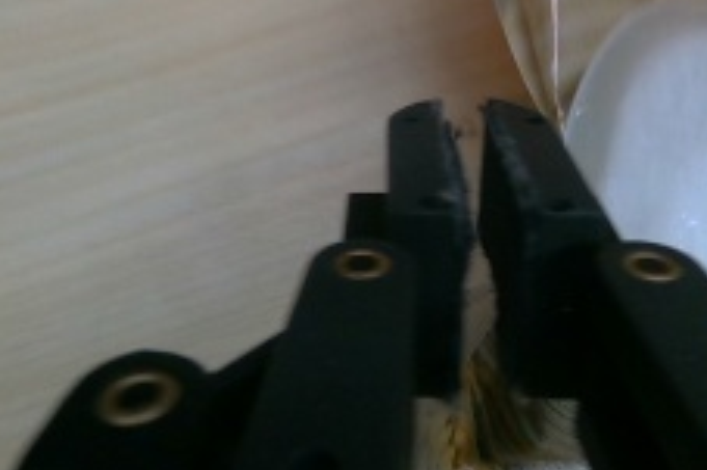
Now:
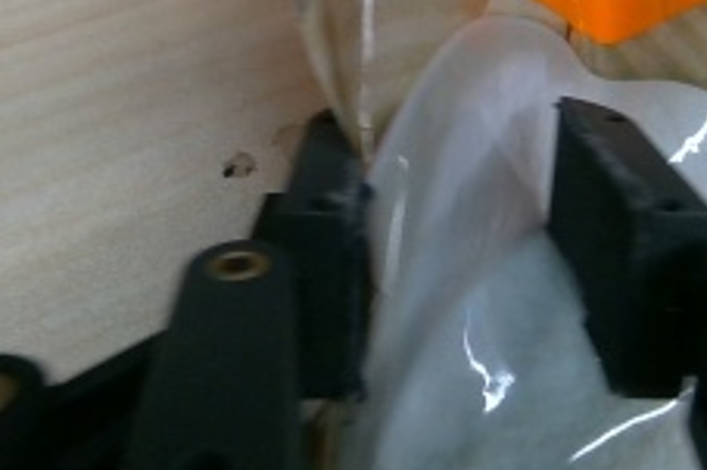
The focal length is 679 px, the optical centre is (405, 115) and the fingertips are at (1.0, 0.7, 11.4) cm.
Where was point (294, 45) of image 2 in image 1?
[500, 34]
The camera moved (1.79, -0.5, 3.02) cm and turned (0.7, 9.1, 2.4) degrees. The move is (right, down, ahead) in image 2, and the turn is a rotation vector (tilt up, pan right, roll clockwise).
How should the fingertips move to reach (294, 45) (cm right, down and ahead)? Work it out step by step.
In image 1: (500, 34)
Lens distortion: small
Without the rotation = (500, 34) rotated by (-0.7, -9.1, -2.4) degrees = (388, 41)
Disparity in x = 388 − 294 = 94 px
Pixels from centre = 388 − 405 = -17 px
Depth = (focal length × move right − pixels from centre × move ahead) ÷ disparity = (679 × 1.79 − (-17) × 3.02) ÷ 94 = (1215.41 − (-51.34)) ÷ 94 = 1266.75 ÷ 94 = 13.5 cm
Right of the camera = (x − centre x) × depth ÷ focal length = (294 − 405) × 13.5 ÷ 679 = -2.2 cm
Down from the camera = (y − centre y) × depth ÷ focal length = (45 − 115) × 13.5 ÷ 679 = -1.4 cm
Offset = (right, down, depth) − fingertips = (-2.2, -1.4, 13.5) − (1.0, 0.7, 11.4) = (-3.2, -2.1, 2.1) cm
Between the fingers? no
